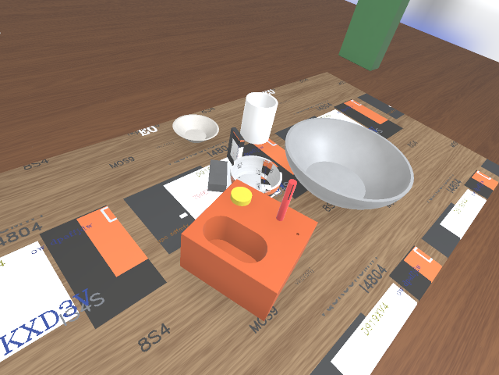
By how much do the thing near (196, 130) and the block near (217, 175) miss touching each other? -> 4.5 centimetres
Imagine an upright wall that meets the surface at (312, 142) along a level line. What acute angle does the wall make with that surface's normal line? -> 48°
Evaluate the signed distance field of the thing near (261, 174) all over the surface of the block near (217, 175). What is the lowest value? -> 0.6 centimetres
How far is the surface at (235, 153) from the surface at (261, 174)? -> 6.0 centimetres
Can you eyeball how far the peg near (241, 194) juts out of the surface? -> 0.8 centimetres
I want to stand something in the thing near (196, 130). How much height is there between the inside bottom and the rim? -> 1.9 centimetres
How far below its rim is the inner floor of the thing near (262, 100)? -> 7.8 centimetres
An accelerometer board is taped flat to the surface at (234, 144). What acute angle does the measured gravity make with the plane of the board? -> 0°
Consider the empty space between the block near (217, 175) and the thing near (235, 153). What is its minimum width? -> 1.3 centimetres
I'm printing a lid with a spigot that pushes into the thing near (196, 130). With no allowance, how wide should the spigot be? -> 8.0 centimetres
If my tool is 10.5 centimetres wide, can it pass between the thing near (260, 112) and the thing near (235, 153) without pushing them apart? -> No
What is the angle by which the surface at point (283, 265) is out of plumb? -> 90°
